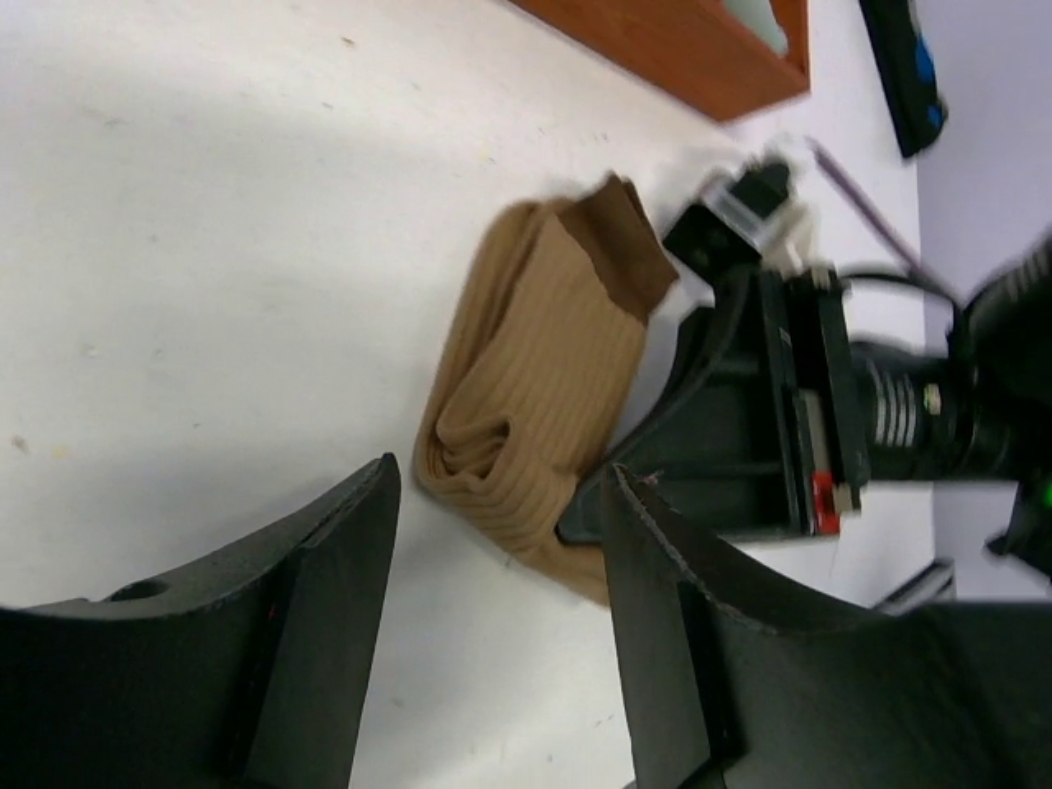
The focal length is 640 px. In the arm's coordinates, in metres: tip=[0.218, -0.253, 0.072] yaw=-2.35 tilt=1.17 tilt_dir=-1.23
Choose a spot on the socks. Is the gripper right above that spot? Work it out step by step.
Socks: at (535, 387)
Going straight down, the gripper lands at: (359, 468)
Gap right in the image ≈ 0.054 m
Gap up in the image ≈ 0.028 m
Image right, in the arm's axes = (cos(yaw), sin(yaw)) = (cos(-2.35), sin(-2.35)) = (-0.703, -0.711)
Image up, in the arm's axes = (-sin(yaw), cos(yaw)) = (0.711, -0.703)
Move = gap right × image right + gap up × image up = 0.054 × (-0.703, -0.711) + 0.028 × (0.711, -0.703) = (-0.018, -0.058) m
New position = tip + move = (0.218, -0.253) + (-0.018, -0.058) = (0.200, -0.311) m
Length of the move = √((-0.018)² + (-0.058)²) = 0.061 m
Lined up (within 0.02 m)? 0.061 ≥ 0.02, so no
